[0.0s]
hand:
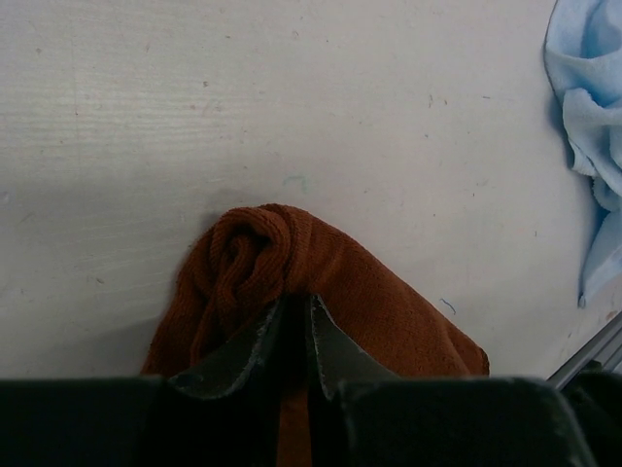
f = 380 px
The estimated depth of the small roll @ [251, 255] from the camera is 13.5 centimetres.
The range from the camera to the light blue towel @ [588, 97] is 29.6 centimetres.
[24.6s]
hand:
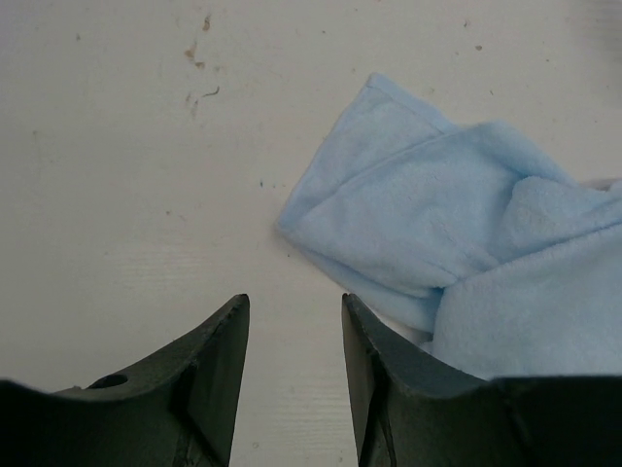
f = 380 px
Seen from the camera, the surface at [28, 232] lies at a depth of 28.5 centimetres.
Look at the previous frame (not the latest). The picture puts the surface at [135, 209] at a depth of 13.0 centimetres.
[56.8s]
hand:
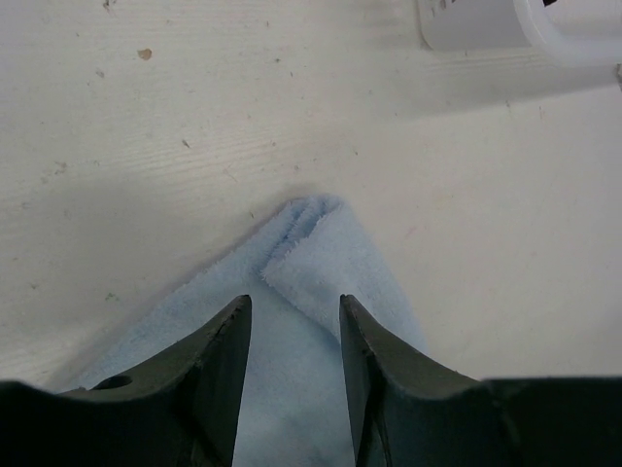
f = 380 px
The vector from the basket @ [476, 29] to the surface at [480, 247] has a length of 16.8 centimetres.
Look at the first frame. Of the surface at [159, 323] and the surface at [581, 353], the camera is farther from the surface at [581, 353].
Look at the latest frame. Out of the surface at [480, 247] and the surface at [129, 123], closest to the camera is the surface at [129, 123].
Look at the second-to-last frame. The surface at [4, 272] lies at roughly 27.8 centimetres from the camera.
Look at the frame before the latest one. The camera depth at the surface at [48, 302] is 27.8 centimetres.
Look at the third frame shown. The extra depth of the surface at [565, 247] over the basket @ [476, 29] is 15.3 centimetres.
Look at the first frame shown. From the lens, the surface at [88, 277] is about 12.3 centimetres away.
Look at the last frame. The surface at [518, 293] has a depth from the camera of 34.1 centimetres.
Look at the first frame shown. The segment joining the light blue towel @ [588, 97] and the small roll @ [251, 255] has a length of 30.9 centimetres.
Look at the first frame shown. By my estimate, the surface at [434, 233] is 23.8 centimetres from the camera.
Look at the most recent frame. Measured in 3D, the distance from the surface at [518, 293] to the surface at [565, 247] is 7.6 centimetres.
